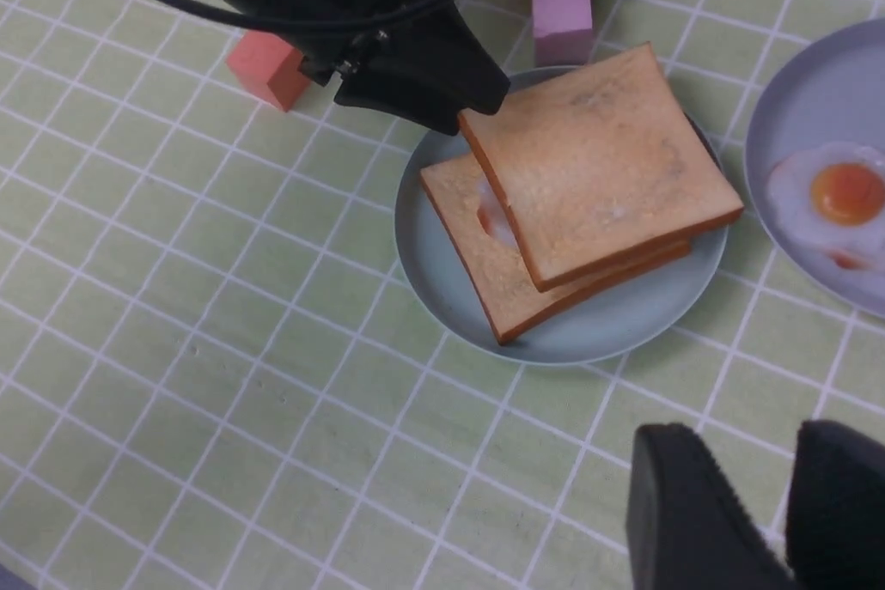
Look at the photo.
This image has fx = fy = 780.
If the photo were flipped vertically, which side would the top toast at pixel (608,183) be on, left or right? Return JSON.
Answer: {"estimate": "right"}
For someone facing the lens head-on, which arm, right or left, could reach the plate at pixel (857,86) without crossing their body? Return JSON.
Answer: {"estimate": "left"}
